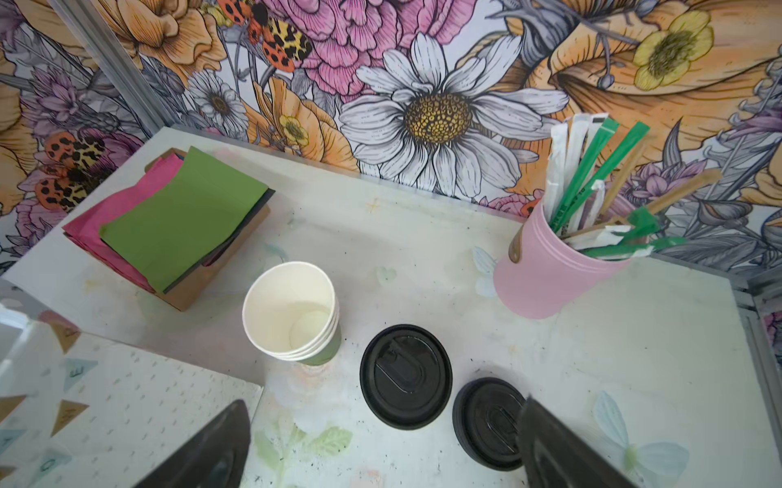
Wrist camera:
Would tapping the pink cup from the left move it closer to the middle of the image?
A: yes
B: no
-> B: no
With the camera looking straight north, which compass direction, east or west, leads from the pink cup toward the black lid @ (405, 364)?
A: east
B: west
-> B: west
